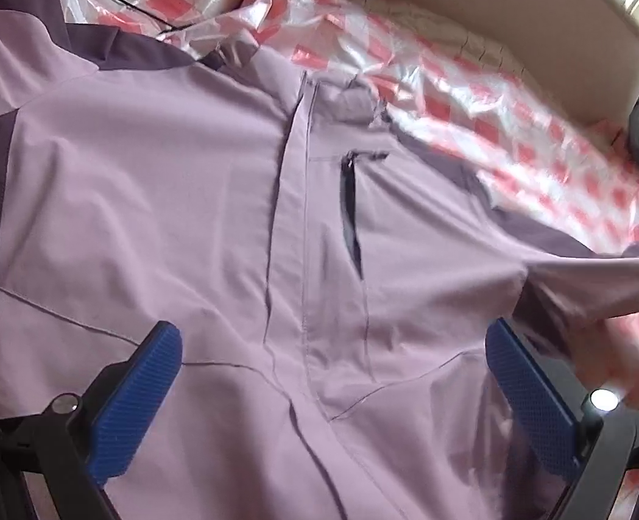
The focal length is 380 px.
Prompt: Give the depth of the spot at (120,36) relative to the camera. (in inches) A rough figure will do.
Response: About 12 inches from the camera.

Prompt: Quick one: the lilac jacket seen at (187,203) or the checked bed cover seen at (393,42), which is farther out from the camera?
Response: I think the checked bed cover.

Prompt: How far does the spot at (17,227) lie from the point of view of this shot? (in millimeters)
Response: It's 170 millimeters away.

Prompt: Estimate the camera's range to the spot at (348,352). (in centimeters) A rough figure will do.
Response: It's roughly 24 centimeters from the lens.

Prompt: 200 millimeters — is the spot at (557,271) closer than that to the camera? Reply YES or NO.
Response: NO

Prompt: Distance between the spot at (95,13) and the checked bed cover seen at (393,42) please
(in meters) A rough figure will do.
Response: Somewhere around 0.54 meters.

